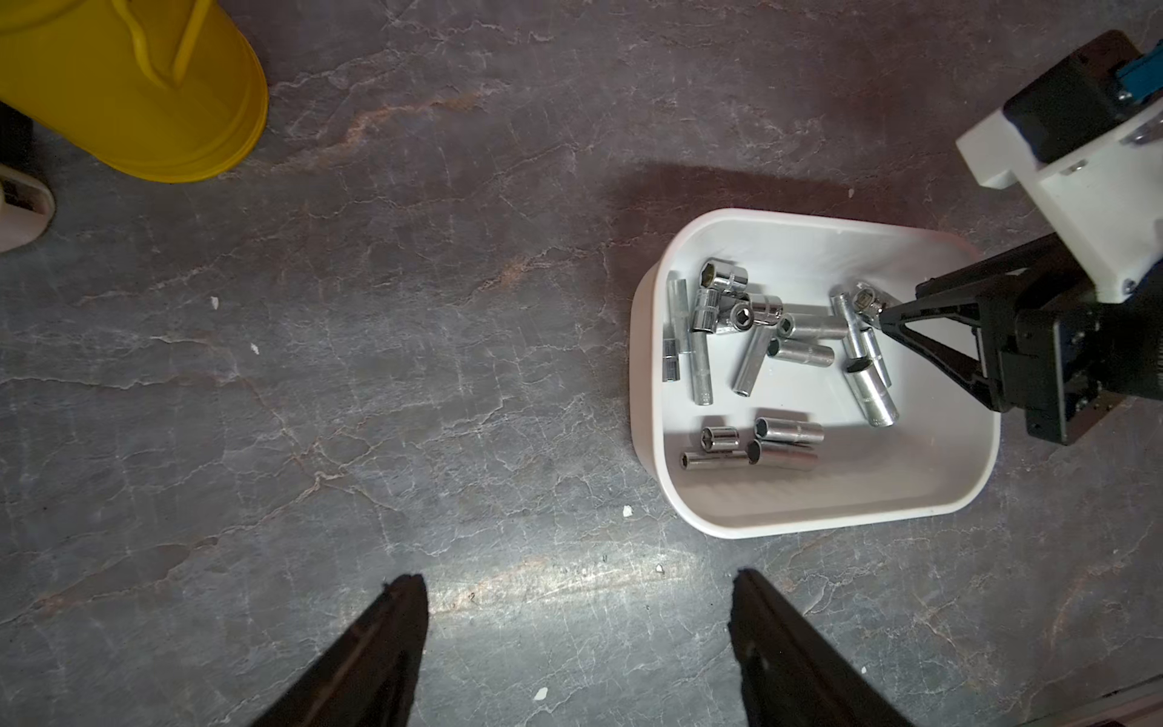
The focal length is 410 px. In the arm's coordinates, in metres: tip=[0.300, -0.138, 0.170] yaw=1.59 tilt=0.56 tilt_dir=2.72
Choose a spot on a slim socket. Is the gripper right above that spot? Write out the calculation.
Slim socket: at (866, 385)
Where the gripper would land: (510, 458)
Offset right in the image ≈ 0.260 m
Offset up in the image ≈ 0.039 m
Image right, in the arm's axes = (cos(yaw), sin(yaw)) = (cos(1.59), sin(1.59)) = (-0.019, 1.000)
Image up, in the arm's axes = (-sin(yaw), cos(yaw)) = (-1.000, -0.019)
Move = offset right × image right + offset up × image up = 0.260 × (-0.019, 1.000) + 0.039 × (-1.000, -0.019) = (-0.044, 0.259) m
Target = tip + move = (0.300, -0.138) + (-0.044, 0.259) = (0.256, 0.121) m
Length of the move = √((-0.044)² + 0.259²) = 0.263 m
Lined up (within 0.02 m)? 0.263 ≥ 0.02, so no
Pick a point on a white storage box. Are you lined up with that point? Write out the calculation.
White storage box: at (914, 468)
Where the gripper would land: (510, 458)
Offset right in the image ≈ 0.290 m
Offset up in the image ≈ -0.018 m
Image right, in the arm's axes = (cos(yaw), sin(yaw)) = (cos(1.59), sin(1.59)) = (-0.019, 1.000)
Image up, in the arm's axes = (-sin(yaw), cos(yaw)) = (-1.000, -0.019)
Move = offset right × image right + offset up × image up = 0.290 × (-0.019, 1.000) + (-0.018) × (-1.000, -0.019) = (0.012, 0.290) m
Target = tip + move = (0.300, -0.138) + (0.012, 0.290) = (0.312, 0.152) m
Length of the move = √(0.012² + 0.290²) = 0.290 m
Lined up (within 0.02 m)? 0.290 ≥ 0.02, so no
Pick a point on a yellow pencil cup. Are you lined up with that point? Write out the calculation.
Yellow pencil cup: at (143, 79)
Where the gripper would land: (510, 458)
Offset right in the image ≈ -0.143 m
Offset up in the image ≈ 0.152 m
Image right, in the arm's axes = (cos(yaw), sin(yaw)) = (cos(1.59), sin(1.59)) = (-0.019, 1.000)
Image up, in the arm's axes = (-sin(yaw), cos(yaw)) = (-1.000, -0.019)
Move = offset right × image right + offset up × image up = -0.143 × (-0.019, 1.000) + 0.152 × (-1.000, -0.019) = (-0.149, -0.146) m
Target = tip + move = (0.300, -0.138) + (-0.149, -0.146) = (0.151, -0.284) m
Length of the move = √((-0.149)² + (-0.146)²) = 0.209 m
Lined up (within 0.02 m)? 0.209 ≥ 0.02, so no
